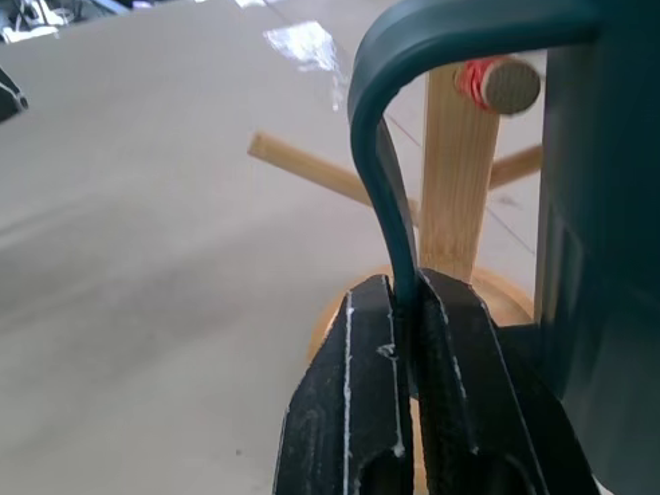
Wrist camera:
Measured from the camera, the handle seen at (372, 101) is 67 mm away.
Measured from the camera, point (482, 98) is 119 mm away.
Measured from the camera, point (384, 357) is 70 mm away.
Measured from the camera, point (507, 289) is 277 mm away.
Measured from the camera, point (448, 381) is 67 mm away.
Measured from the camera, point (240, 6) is 574 mm away.
